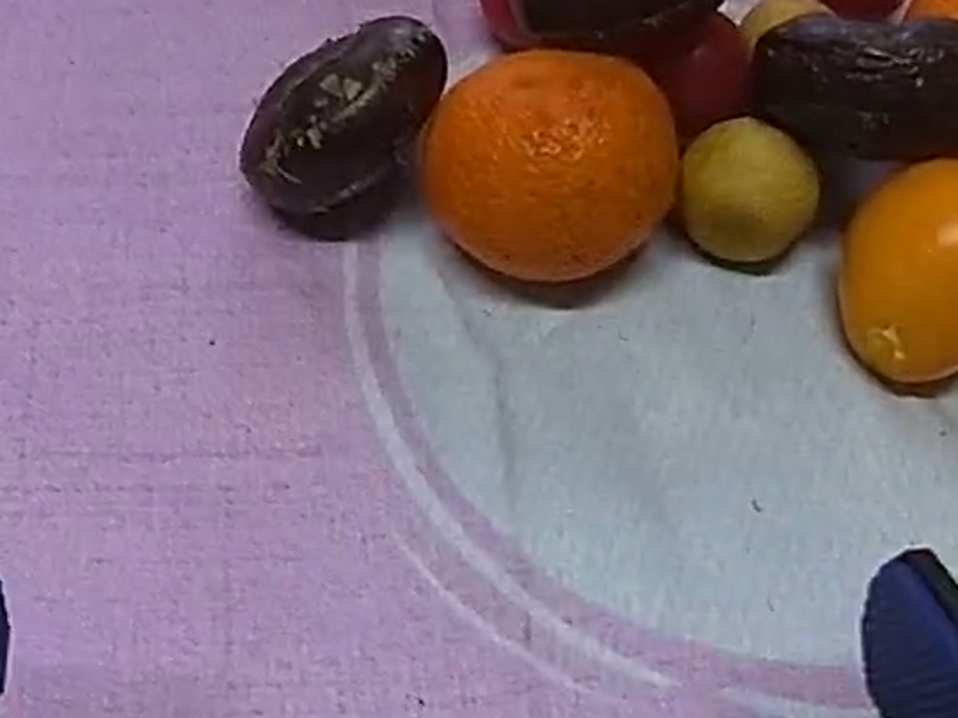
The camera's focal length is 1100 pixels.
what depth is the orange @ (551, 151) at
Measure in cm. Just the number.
17.6

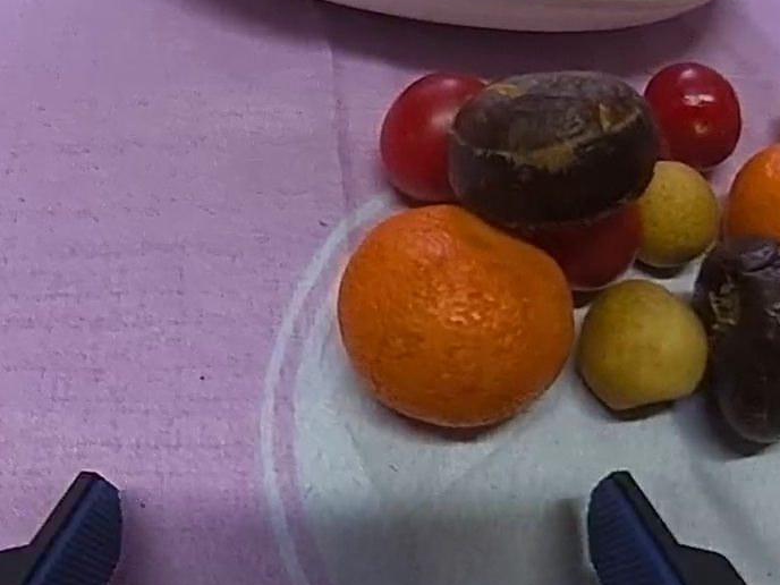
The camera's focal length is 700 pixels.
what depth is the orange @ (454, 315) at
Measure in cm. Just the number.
11.5

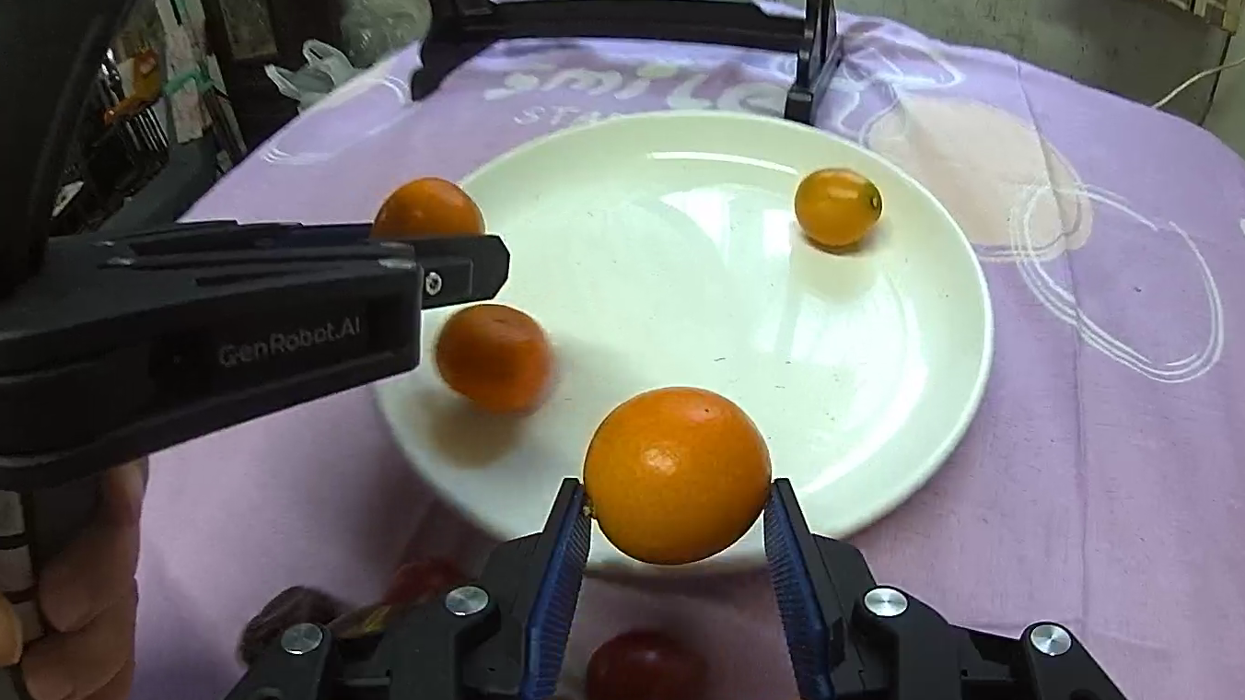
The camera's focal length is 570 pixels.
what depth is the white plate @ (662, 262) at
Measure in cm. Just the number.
26.6

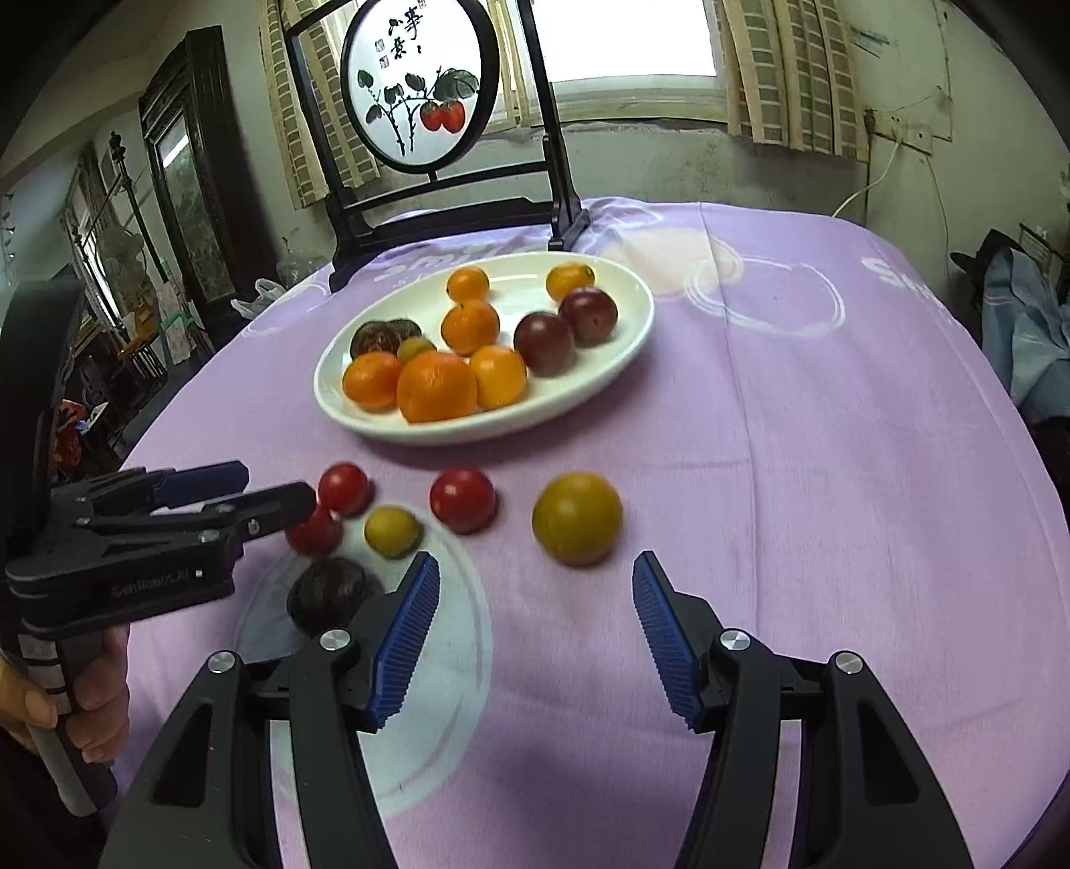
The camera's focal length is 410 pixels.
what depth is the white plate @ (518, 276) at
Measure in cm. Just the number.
36.6

